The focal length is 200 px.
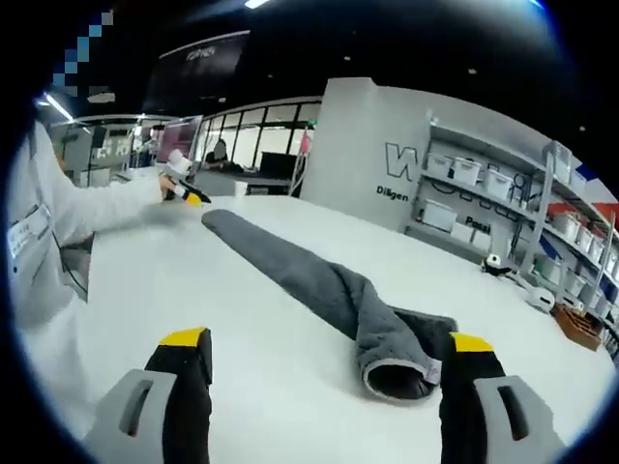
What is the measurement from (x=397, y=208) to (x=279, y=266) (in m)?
2.491

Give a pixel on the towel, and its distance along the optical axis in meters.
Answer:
(309, 280), 0.356 meters

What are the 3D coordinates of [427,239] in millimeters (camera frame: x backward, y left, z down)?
(-2384, -1358, -23)

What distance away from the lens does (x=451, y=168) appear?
5.783ft

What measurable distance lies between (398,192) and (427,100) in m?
1.453

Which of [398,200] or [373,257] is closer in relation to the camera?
[373,257]

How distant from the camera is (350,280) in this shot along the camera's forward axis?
1.165ft

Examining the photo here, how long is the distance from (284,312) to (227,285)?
0.111m

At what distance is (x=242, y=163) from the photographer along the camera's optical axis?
4.607 metres

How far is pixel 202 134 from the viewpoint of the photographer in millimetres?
5423

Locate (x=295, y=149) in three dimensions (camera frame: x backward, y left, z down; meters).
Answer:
(-3.774, 0.512, -1.831)

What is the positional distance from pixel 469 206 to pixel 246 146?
4830 millimetres

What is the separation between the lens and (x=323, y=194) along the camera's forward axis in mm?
3046

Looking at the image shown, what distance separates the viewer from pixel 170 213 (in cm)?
57.2

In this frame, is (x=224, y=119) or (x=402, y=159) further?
(x=224, y=119)

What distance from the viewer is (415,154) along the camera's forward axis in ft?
7.624

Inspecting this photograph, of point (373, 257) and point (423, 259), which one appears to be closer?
point (373, 257)

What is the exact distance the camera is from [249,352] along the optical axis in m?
0.205
